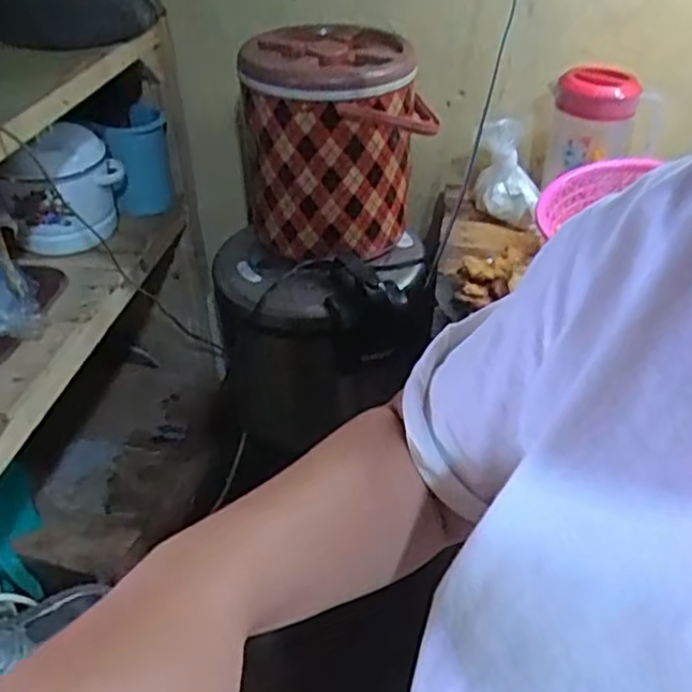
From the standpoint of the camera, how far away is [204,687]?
209 mm

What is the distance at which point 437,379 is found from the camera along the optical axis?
368mm

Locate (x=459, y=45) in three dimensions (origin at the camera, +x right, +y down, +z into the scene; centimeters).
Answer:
(19.9, -53.0, 127.0)

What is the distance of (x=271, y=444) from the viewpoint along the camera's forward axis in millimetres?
1167

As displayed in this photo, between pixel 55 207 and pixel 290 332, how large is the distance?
43.1 centimetres

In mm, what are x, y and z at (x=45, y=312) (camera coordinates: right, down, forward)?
(-437, -49, 1048)

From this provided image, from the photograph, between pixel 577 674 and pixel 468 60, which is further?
pixel 468 60

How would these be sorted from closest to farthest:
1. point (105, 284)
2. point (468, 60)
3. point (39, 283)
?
point (39, 283), point (105, 284), point (468, 60)

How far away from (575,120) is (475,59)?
9.38 inches

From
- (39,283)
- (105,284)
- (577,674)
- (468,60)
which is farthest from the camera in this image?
(468,60)

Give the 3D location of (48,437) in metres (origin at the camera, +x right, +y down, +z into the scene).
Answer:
(-0.586, 0.181, 1.419)

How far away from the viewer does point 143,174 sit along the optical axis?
1.33 m

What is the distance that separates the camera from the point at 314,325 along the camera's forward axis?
1.11m

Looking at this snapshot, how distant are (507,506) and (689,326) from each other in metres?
0.09

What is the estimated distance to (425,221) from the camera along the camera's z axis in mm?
1454

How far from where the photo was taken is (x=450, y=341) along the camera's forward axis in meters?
0.38

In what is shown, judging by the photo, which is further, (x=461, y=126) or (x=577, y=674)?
(x=461, y=126)

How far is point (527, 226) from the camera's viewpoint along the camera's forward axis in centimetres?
122.3

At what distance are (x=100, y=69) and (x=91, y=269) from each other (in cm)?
31.1

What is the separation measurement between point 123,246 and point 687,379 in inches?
45.99

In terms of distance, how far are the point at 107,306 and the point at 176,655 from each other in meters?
1.00

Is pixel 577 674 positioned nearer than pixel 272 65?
Yes

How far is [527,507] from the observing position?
0.823 feet
